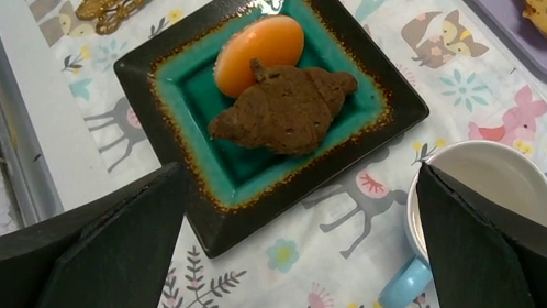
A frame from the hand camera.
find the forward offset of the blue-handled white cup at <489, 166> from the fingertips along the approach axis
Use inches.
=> 2.5 in
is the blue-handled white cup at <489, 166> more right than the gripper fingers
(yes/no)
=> Yes
